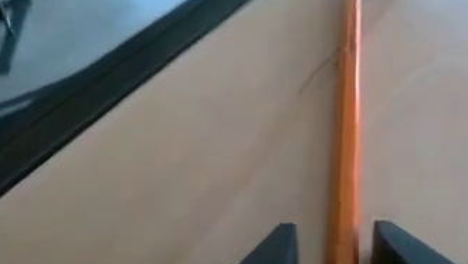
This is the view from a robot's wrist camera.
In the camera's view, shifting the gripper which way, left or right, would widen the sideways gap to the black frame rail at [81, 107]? right
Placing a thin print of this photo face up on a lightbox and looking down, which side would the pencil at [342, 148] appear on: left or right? right
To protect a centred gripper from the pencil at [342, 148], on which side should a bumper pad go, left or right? right
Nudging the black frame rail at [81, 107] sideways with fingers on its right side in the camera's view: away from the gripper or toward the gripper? away from the gripper
